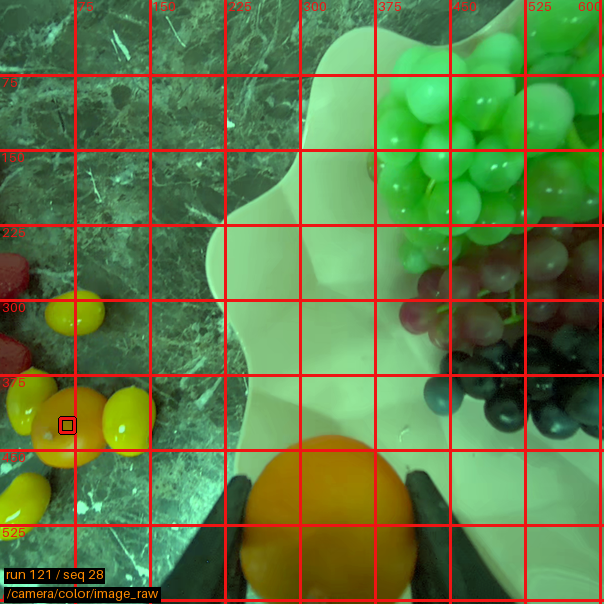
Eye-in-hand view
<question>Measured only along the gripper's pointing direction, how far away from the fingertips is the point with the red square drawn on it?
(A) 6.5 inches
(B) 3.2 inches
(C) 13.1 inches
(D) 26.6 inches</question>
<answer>B</answer>
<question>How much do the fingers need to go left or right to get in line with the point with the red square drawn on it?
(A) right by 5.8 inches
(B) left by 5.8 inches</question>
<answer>B</answer>
